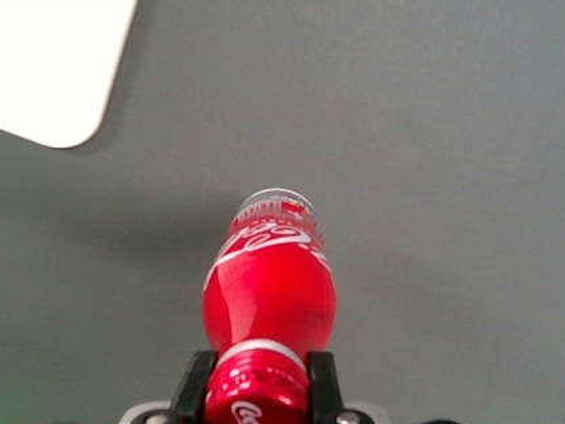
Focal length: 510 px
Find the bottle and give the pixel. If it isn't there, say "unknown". (267, 283)
